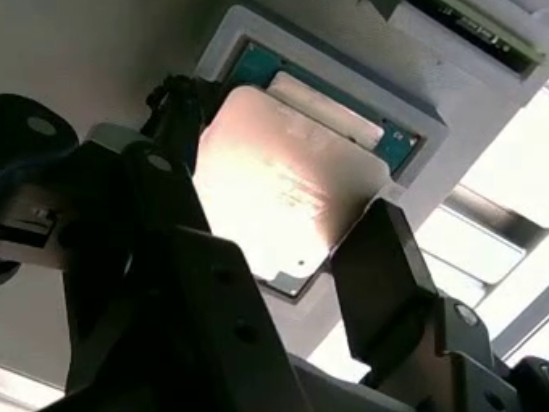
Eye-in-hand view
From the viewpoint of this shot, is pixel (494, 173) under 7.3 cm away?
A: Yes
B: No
B: No
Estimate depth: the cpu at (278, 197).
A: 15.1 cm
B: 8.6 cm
A: 15.1 cm
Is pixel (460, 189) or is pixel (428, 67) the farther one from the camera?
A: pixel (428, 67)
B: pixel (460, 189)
B: pixel (460, 189)
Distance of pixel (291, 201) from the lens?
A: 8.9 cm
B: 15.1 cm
B: 15.1 cm
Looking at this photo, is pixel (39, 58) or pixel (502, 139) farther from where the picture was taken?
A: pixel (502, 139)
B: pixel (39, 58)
A: pixel (502, 139)
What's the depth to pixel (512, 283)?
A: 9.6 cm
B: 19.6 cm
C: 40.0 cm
B: 19.6 cm
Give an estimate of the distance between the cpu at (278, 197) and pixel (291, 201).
0.3 cm
